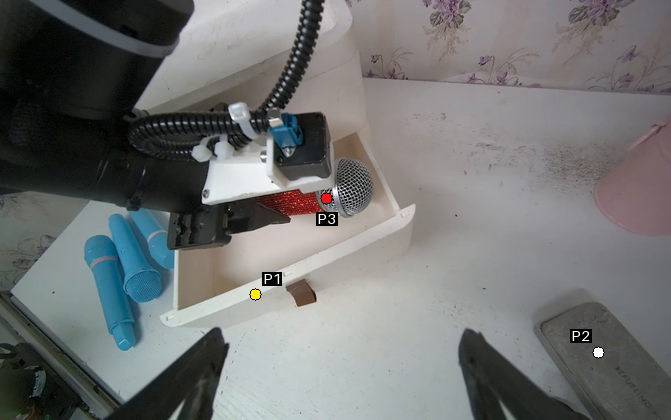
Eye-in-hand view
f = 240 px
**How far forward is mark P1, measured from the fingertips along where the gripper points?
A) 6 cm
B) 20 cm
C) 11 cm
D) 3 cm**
C

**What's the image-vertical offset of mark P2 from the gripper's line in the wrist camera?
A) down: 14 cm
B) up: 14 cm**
A

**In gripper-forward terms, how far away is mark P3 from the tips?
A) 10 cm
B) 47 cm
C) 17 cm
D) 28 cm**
C

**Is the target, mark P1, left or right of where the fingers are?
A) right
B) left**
B

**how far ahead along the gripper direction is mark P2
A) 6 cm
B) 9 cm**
B

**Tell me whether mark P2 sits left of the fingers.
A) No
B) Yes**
A

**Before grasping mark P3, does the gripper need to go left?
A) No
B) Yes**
B

